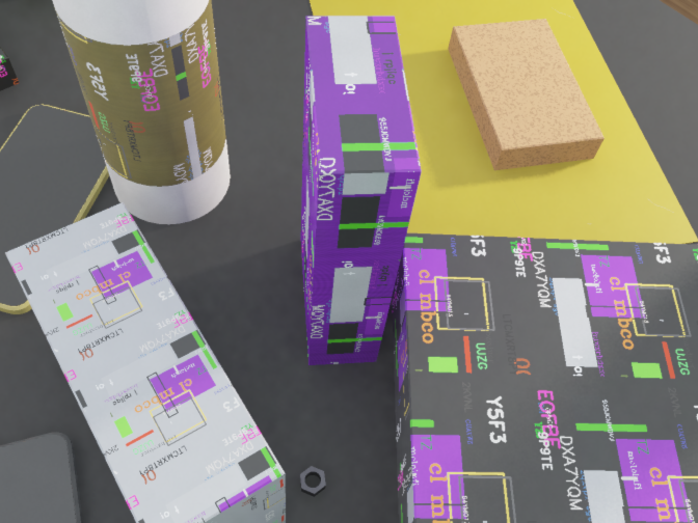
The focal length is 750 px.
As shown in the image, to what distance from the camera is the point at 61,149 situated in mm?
499

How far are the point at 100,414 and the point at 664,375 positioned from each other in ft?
0.911

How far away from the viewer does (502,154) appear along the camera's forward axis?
1.670ft

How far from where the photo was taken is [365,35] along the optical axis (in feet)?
1.073

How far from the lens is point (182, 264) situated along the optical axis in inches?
18.48

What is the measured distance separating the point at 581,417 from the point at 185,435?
19.2cm

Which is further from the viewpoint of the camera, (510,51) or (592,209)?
(510,51)

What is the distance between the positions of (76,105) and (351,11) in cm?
22.5

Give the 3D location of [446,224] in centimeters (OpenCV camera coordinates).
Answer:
(6.5, -2.5, 49.8)

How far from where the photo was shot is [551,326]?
0.398 m

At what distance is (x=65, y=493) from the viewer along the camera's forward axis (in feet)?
1.261

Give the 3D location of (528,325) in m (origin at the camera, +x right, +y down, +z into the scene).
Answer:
(0.095, 0.034, 0.398)

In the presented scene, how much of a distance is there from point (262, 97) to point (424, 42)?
139 millimetres

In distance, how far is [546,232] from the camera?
500 mm

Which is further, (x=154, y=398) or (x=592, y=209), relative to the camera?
(x=592, y=209)

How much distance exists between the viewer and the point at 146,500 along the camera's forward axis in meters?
0.305
